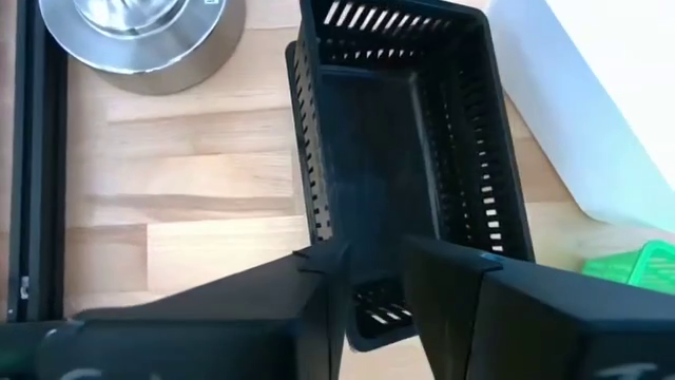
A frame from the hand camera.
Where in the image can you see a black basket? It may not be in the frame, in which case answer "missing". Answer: 406,137
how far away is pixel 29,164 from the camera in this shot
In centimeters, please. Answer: Roughly 23.1 centimetres.
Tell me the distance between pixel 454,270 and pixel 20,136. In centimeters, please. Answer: roughly 29.2 centimetres
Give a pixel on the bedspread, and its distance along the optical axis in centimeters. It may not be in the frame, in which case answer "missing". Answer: missing
